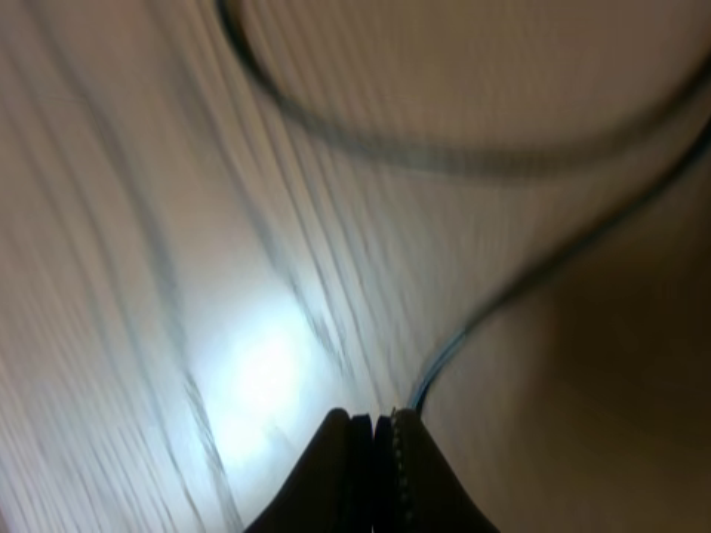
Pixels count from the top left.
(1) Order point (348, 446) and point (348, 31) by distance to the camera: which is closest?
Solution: Point (348, 446)
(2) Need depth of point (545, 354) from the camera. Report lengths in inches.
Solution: 6.4 inches
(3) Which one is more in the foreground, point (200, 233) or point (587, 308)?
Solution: Point (587, 308)
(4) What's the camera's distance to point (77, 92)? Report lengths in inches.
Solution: 7.8 inches
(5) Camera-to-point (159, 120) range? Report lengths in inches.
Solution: 7.5 inches
